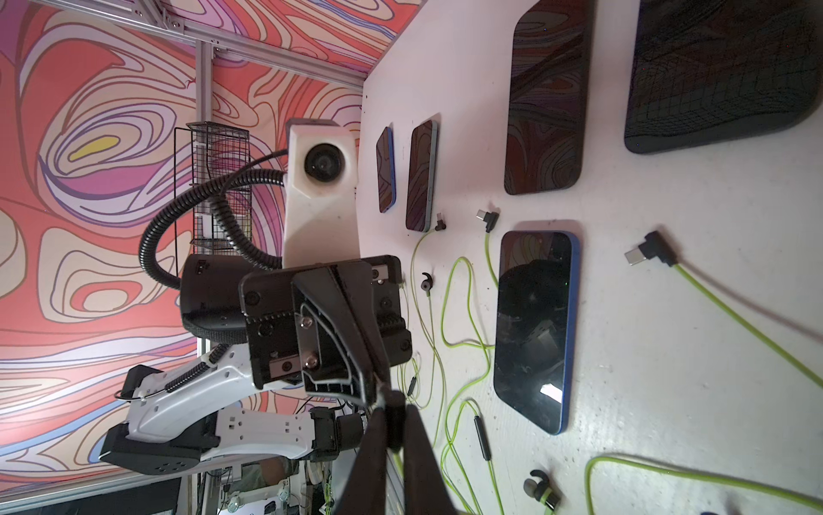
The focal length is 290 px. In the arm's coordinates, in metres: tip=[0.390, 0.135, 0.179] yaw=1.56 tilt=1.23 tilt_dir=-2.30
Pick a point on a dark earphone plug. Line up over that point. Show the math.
Dark earphone plug: pixel (391, 413)
Where the gripper would land: (670, 382)
Offset right in the picture ~ 0.008 m, ignoring height (the point only appears left of the landing spot because of the viewpoint)
Offset up in the picture ~ 0.005 m, ignoring height (the point only appears below the landing spot because of the viewpoint)
Picture right, in the arm's axes = (cos(yaw), sin(yaw)) = (cos(1.56), sin(1.56)) = (0.011, 1.000)
Picture up, in the arm's axes = (-sin(yaw), cos(yaw)) = (-1.000, 0.011)
Move = offset right * picture right + offset up * picture up = 0.008 * (0.011, 1.000) + 0.005 * (-1.000, 0.011) = (-0.005, 0.008) m
Goal = tip + move = (0.390, 0.135) + (-0.005, 0.008) = (0.385, 0.143) m
Distance to move = sqrt((-0.005)**2 + 0.008**2) = 0.009 m
Lined up to begin with (within 0.02 m)? 0.009 < 0.02, so yes
